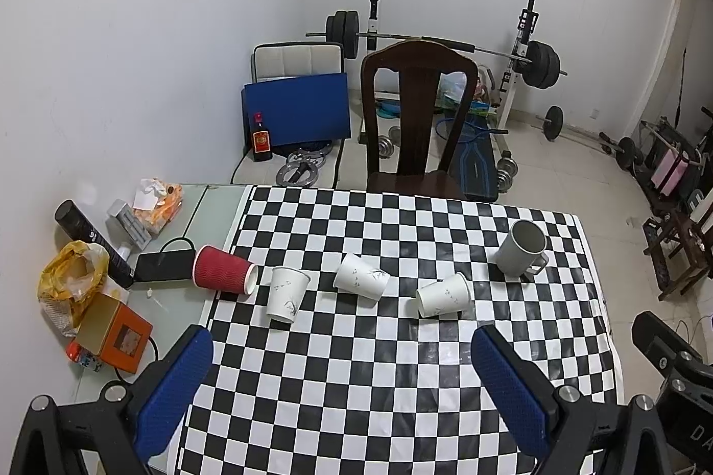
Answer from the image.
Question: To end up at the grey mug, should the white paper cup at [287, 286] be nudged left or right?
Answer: right

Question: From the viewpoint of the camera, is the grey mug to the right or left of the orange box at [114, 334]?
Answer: right

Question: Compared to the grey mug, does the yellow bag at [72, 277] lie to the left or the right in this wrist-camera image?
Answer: left

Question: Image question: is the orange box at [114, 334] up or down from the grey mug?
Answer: down

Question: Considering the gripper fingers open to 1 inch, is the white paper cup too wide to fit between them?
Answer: yes

